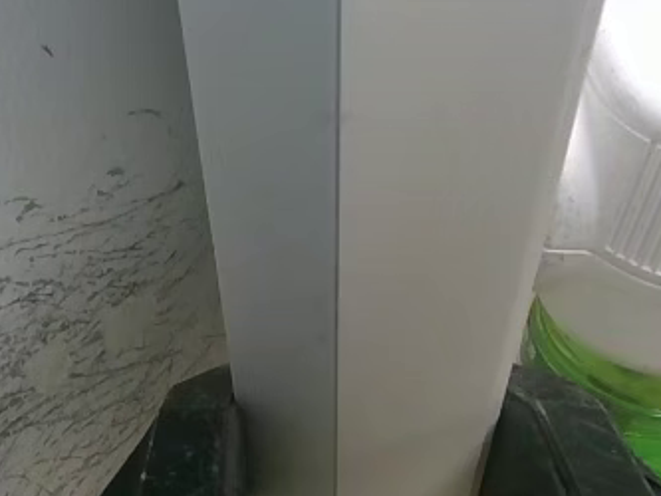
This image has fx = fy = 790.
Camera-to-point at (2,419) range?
about 11 cm
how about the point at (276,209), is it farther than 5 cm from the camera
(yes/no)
yes
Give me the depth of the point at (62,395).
about 12 cm
